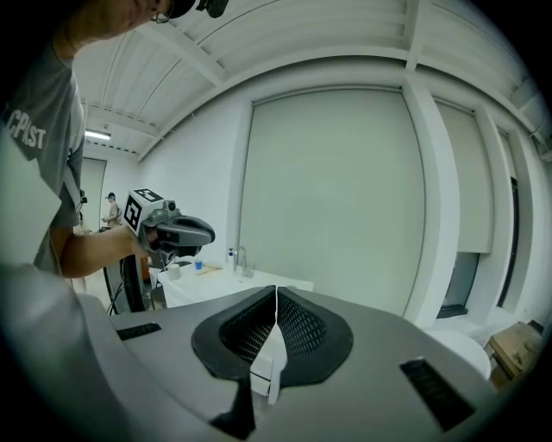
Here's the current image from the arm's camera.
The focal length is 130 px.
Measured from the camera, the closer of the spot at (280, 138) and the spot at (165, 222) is the spot at (165, 222).
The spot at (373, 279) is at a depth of 0.746 m.
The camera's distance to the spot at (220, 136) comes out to 1.097 m.
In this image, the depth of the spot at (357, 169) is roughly 0.791 m.
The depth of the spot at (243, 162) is 1.133 m.
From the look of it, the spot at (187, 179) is 1.302 m from the camera.
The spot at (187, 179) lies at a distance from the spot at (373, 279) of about 2.007 m.
